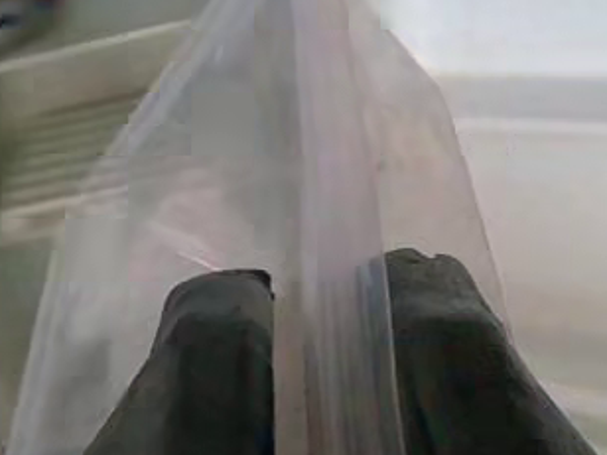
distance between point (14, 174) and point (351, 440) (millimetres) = 845
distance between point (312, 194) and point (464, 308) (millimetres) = 24
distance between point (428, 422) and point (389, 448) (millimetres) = 5
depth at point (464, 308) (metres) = 0.08
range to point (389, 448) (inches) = 3
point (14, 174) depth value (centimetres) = 85
